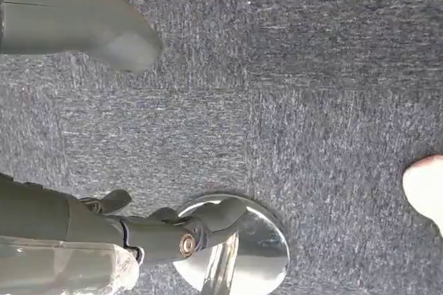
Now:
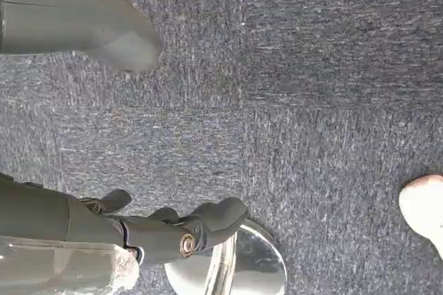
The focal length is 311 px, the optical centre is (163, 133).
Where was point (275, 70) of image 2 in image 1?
[281, 50]
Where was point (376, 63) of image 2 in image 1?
[384, 42]
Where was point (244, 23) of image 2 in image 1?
[250, 2]
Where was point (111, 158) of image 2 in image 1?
[114, 141]
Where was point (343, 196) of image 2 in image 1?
[347, 177]
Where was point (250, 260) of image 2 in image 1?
[253, 241]
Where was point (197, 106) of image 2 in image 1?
[201, 88]
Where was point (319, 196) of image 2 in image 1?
[323, 178]
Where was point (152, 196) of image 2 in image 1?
[155, 178]
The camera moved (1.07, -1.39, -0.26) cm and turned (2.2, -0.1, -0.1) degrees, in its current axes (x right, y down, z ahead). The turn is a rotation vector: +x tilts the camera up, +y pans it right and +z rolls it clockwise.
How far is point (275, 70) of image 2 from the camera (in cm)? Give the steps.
In image 1: (281, 50)
Lens distortion: small
Without the rotation = (281, 50) rotated by (-2.2, 0.1, 0.1) degrees = (281, 63)
Disparity in y = 63 - 70 = -7 px, too small to triangulate
Depth by eye ≈ 61.1 cm
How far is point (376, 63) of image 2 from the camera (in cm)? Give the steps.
In image 1: (384, 42)
Lens distortion: small
Without the rotation = (384, 42) rotated by (-2.2, 0.1, 0.1) degrees = (383, 55)
Disparity in y = 55 - 63 = -8 px, too small to triangulate
Depth by eye ≈ 55.5 cm
